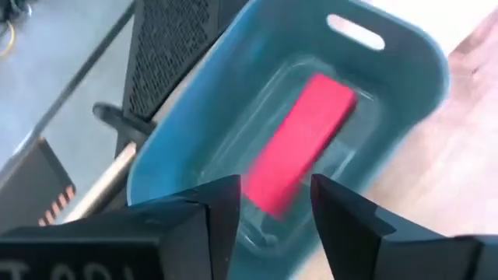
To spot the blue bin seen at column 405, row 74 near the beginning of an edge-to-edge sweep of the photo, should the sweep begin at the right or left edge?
right
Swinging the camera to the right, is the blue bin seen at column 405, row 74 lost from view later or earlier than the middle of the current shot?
later
